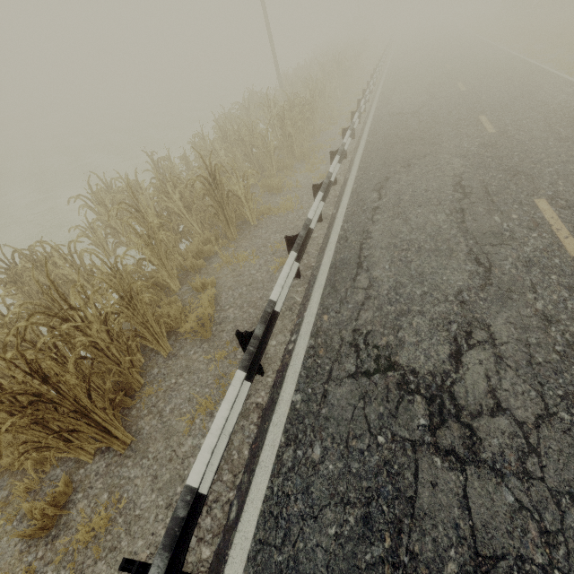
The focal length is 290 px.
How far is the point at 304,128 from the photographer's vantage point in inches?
419

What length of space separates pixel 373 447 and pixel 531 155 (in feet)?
25.3

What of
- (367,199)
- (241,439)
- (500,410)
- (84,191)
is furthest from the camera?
(84,191)

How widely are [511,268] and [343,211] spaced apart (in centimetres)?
344

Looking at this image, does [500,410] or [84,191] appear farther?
[84,191]

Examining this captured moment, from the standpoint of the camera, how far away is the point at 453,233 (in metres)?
5.05

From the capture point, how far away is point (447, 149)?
7.82m

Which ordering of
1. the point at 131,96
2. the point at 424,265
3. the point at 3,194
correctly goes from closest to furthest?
the point at 424,265 < the point at 3,194 < the point at 131,96

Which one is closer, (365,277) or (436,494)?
(436,494)

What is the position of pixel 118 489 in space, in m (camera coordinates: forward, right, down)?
(3.18, -1.86, 2.24)

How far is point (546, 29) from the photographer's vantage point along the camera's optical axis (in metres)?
20.7

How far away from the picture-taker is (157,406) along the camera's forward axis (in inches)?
152

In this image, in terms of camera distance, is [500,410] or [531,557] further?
[500,410]

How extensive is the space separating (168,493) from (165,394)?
1244mm

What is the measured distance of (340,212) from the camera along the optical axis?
21.5 feet

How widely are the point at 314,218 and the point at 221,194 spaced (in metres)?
2.23

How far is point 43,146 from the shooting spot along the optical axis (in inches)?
1156

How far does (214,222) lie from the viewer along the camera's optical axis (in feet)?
24.6

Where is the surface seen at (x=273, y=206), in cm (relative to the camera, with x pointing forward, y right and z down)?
(759, -34, -212)

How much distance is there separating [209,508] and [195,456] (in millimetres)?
577

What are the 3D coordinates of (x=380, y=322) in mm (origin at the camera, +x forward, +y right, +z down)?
(3953, 1291, 488)

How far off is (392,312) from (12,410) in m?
4.42
